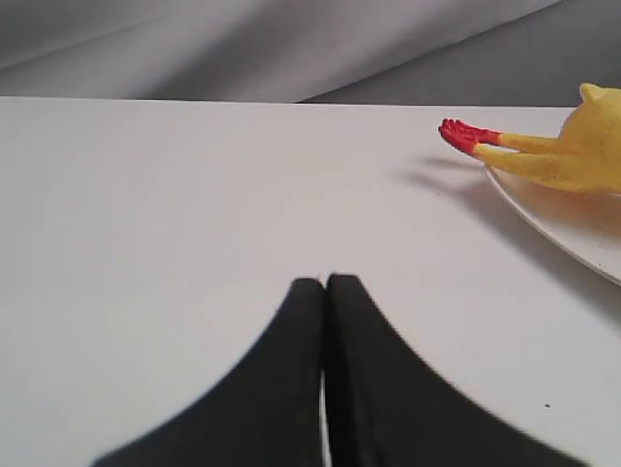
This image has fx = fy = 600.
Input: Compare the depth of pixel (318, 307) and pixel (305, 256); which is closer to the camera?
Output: pixel (318, 307)
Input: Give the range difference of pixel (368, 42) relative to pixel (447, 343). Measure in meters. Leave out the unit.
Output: 0.441
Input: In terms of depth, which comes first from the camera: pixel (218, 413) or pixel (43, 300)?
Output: pixel (218, 413)
